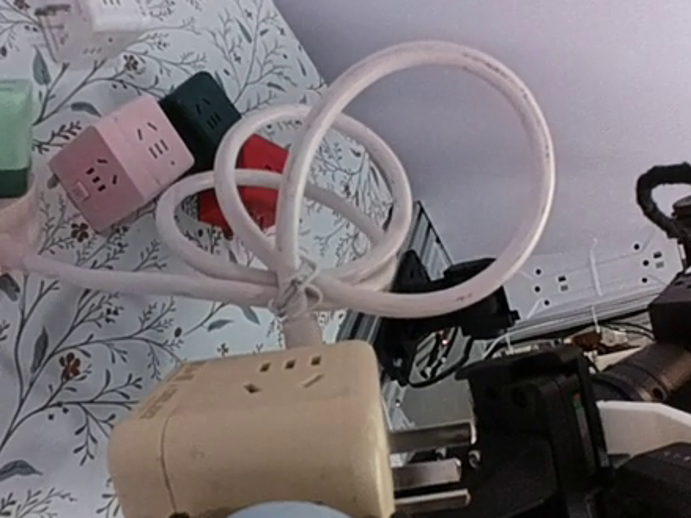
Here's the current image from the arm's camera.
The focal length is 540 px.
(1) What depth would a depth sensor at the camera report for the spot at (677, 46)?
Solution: approx. 58.7 centimeters
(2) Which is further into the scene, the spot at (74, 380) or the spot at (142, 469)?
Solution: the spot at (74, 380)
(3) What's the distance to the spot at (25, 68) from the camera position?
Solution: approx. 30.6 centimeters
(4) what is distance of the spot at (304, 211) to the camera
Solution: approx. 55.1 centimeters
